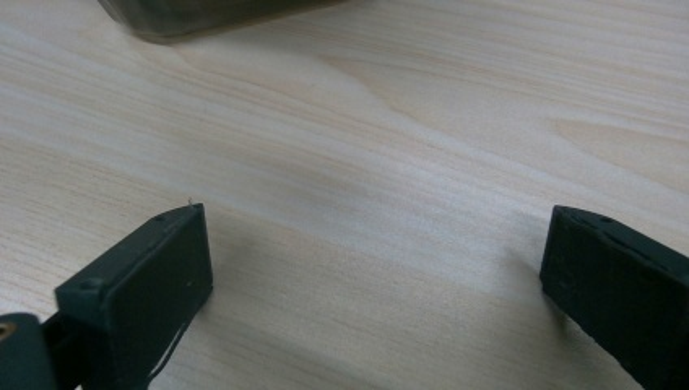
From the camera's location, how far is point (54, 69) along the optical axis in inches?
5.34

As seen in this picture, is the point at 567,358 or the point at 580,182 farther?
the point at 580,182

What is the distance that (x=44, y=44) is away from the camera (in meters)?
0.142

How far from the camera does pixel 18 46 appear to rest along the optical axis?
0.464ft

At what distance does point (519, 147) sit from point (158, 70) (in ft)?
0.443

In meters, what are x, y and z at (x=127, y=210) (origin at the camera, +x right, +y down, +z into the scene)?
(-0.067, 0.005, 0.108)

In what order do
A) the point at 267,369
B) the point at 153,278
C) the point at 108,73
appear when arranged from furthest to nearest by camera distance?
the point at 108,73 > the point at 267,369 > the point at 153,278

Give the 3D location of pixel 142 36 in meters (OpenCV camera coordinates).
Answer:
(-0.082, -0.064, 0.143)

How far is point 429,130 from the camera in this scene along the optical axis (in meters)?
0.122

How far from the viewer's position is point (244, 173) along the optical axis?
11.4cm

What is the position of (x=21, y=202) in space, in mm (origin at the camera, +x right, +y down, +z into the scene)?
(-100, 2, 109)

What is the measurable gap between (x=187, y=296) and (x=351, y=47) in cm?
11.0

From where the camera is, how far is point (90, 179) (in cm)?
11.3

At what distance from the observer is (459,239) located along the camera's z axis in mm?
104

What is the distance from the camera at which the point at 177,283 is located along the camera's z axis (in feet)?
0.227

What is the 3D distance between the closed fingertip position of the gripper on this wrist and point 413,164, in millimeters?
22

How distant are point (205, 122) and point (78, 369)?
3.46 inches

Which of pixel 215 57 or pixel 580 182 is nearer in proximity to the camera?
pixel 580 182

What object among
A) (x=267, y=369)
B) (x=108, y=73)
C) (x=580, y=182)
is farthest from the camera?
(x=108, y=73)

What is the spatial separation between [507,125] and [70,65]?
166 mm

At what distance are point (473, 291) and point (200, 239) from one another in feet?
0.236

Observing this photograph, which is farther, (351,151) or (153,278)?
(351,151)

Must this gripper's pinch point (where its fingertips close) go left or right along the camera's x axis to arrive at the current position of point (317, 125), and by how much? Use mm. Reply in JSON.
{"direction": "left", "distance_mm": 18}

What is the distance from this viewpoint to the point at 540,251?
10.2 cm

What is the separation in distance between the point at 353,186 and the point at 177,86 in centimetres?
7.7

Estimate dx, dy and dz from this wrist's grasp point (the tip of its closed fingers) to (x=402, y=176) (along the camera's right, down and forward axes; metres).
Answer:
(0.010, -0.012, 0.001)

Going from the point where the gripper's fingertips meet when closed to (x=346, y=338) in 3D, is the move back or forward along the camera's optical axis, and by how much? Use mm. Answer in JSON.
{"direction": "back", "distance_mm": 21}
